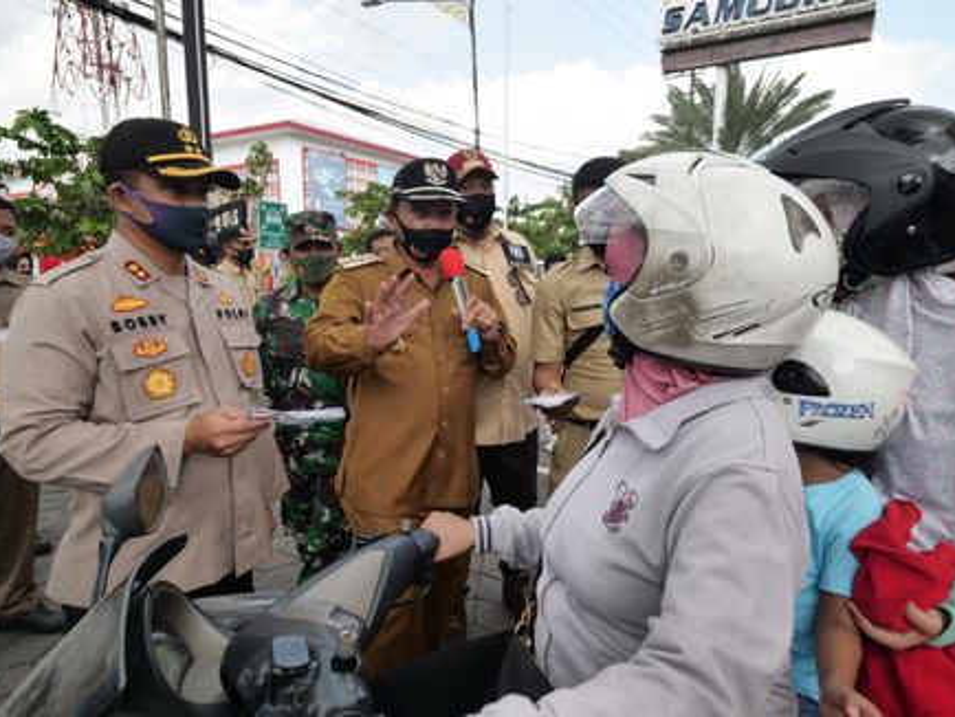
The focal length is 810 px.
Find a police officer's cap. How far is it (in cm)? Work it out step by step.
Location: (161, 152)
Opposite edges: (104, 139), (238, 177)
Size in the image = sqrt((238 - 104)^2 + (177 - 139)^2) = 139 px
True size: about 24.8 cm
Depth = focal length * true size / size in the image = 810 * 24.8 / 139 = 144.5 cm
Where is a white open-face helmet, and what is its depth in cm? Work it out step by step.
Location: (711, 258)
Opposite edges: (588, 199), (819, 313)
Size in the image = sqrt((819 - 588)^2 + (313 - 199)^2) = 258 px
True size: about 28.5 cm
Depth = focal length * true size / size in the image = 810 * 28.5 / 258 = 89.5 cm
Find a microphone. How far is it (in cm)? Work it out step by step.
Location: (458, 289)
Opposite edges: (447, 247), (476, 353)
Size in the image = sqrt((476 - 447)^2 + (353 - 247)^2) = 110 px
True size: about 25.3 cm
Depth = focal length * true size / size in the image = 810 * 25.3 / 110 = 186.3 cm
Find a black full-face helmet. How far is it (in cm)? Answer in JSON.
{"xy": [894, 183], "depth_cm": 102.2}
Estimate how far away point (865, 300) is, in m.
1.103
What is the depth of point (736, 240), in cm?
87.3
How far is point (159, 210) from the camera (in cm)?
144.9
